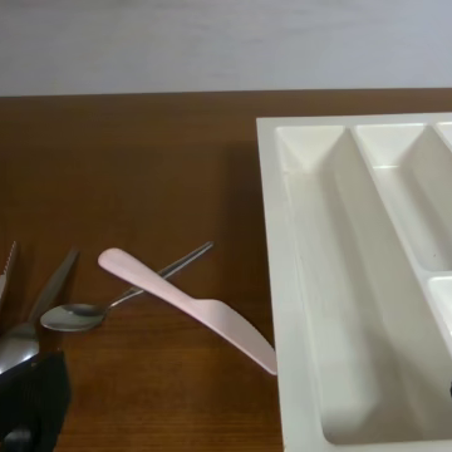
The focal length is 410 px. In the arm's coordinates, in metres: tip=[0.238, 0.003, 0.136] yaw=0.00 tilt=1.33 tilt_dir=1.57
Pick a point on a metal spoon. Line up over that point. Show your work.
Metal spoon: pixel (70, 318)
Spot straight below the gripper: below the image
Gap right in the image: about -0.131 m
Gap up in the image: about 0.121 m
Image right, in the arm's axes = (cos(yaw), sin(yaw)) = (cos(0.00), sin(0.00)) = (1.000, 0.000)
Image up, in the arm's axes = (-sin(yaw), cos(yaw)) = (0.000, 1.000)
Move = gap right * image right + gap up * image up = -0.131 * (1.000, 0.000) + 0.121 * (0.000, 1.000) = (-0.131, 0.121) m
Target = tip + move = (0.238, 0.003) + (-0.131, 0.121) = (0.107, 0.124) m
Length of the move = sqrt((-0.131)^2 + 0.121^2) = 0.178 m
Lined up to begin with (within 0.02 m)? 0.178 >= 0.02, so no
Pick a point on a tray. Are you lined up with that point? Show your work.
Tray: pixel (411, 276)
Spot straight below the gripper: below the image
Gap right in the image: about 0.095 m
Gap up in the image: about 0.127 m
Image right, in the arm's axes = (cos(yaw), sin(yaw)) = (cos(0.00), sin(0.00)) = (1.000, 0.000)
Image up, in the arm's axes = (-sin(yaw), cos(yaw)) = (0.000, 1.000)
Move = gap right * image right + gap up * image up = 0.095 * (1.000, 0.000) + 0.127 * (0.000, 1.000) = (0.095, 0.127) m
Target = tip + move = (0.238, 0.003) + (0.095, 0.127) = (0.333, 0.130) m
Length of the move = sqrt(0.095^2 + 0.127^2) = 0.159 m
Lined up (within 0.02 m)? 0.159 >= 0.02, so no
